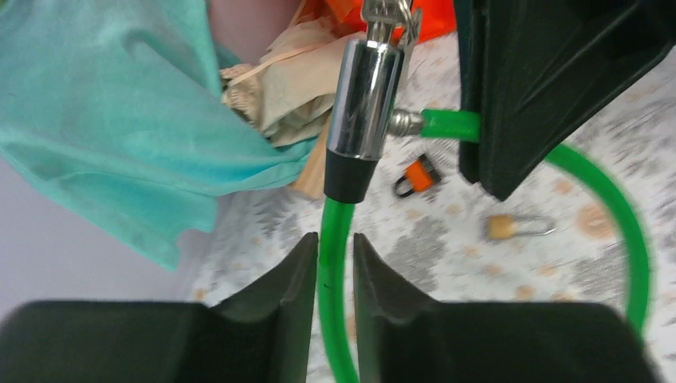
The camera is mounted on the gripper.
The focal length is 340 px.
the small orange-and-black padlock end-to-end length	0.07 m.
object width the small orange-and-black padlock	0.04 m.
